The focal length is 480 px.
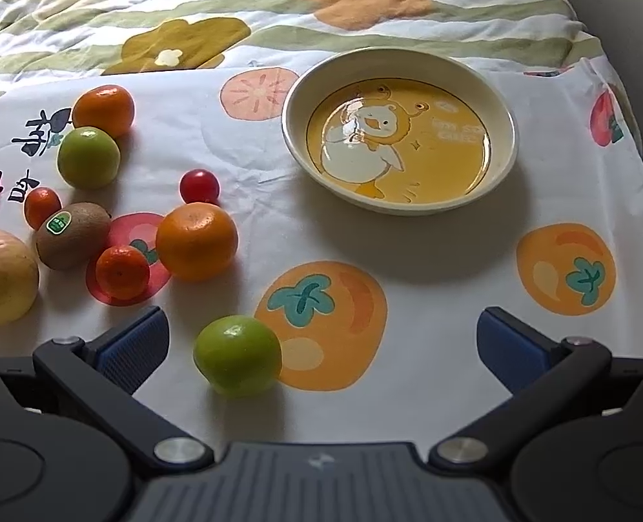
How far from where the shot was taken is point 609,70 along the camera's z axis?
2.315ft

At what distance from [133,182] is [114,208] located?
1.23 inches

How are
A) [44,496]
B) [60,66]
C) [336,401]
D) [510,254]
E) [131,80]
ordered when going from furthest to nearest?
[60,66] > [131,80] > [510,254] > [336,401] > [44,496]

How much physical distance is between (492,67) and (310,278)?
0.603 metres

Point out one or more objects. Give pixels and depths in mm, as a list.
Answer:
- printed white cloth [442, 266]: 354 mm
- empty duck-print bowl [398, 131]: 418 mm

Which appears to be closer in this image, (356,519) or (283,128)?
(356,519)

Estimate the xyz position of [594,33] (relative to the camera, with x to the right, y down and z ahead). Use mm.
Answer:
(730, -575, 1016)

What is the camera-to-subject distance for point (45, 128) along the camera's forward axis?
1.451 ft

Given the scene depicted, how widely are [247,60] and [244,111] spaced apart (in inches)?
14.54

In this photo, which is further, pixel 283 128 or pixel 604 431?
pixel 283 128

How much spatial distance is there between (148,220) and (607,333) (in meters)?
0.375

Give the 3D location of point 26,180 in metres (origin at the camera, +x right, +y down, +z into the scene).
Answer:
(-0.291, -0.071, 0.407)

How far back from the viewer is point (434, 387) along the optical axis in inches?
12.09

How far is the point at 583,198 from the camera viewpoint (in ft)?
1.256

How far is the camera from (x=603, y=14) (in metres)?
0.953

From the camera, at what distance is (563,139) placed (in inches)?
16.51

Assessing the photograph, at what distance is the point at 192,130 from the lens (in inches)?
17.04

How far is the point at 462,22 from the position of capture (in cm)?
83.2
